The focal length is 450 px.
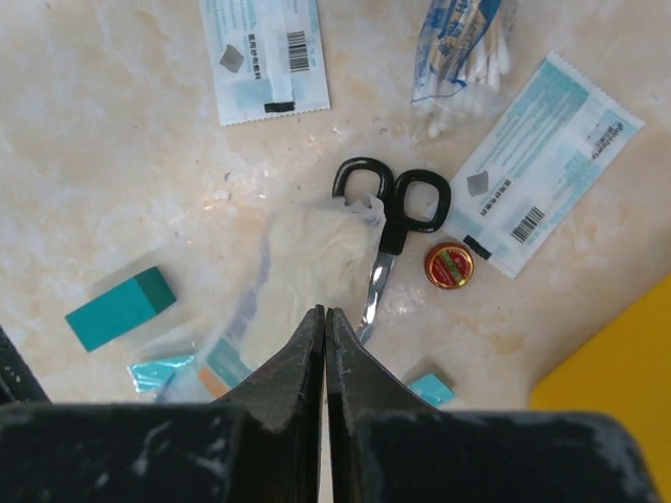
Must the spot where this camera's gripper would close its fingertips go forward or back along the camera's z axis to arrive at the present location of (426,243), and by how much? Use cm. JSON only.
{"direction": "forward", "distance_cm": 10.1}

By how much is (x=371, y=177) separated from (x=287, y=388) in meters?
0.178

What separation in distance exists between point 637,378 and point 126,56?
11.71 inches

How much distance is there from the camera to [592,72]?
0.226 m

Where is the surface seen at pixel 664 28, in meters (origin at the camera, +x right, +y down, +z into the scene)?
(0.161, -0.109, 0.219)

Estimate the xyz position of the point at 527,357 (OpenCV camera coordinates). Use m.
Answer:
(0.111, 0.061, 0.259)

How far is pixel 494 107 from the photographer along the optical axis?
0.230 m

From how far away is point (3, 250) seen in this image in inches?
10.74

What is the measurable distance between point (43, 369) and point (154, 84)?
0.632 feet

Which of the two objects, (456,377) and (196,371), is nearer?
(196,371)

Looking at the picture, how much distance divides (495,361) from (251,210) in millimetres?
164

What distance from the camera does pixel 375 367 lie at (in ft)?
0.311

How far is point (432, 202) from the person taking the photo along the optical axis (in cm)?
24.5

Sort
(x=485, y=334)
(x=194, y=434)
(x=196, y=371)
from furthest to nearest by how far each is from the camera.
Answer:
(x=485, y=334) > (x=196, y=371) > (x=194, y=434)

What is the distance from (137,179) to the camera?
0.257 metres

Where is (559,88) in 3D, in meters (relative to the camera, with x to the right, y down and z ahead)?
(0.113, -0.082, 0.227)

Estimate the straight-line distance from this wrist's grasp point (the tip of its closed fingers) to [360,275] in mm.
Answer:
49

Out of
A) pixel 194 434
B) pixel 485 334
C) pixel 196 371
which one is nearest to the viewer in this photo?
pixel 194 434

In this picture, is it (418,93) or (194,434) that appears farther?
(418,93)

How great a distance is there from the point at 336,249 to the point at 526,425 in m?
0.165

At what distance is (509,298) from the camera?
0.253 metres

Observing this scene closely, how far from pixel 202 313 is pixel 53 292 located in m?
0.094

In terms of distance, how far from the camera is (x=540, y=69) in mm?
226

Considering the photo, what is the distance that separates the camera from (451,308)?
257 mm

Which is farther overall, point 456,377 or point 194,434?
point 456,377

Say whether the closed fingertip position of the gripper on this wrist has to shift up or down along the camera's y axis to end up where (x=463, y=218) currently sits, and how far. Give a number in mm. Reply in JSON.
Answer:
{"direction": "up", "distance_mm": 39}

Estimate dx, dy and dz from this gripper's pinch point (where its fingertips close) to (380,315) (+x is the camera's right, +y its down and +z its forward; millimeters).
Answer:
(29, 16, 112)
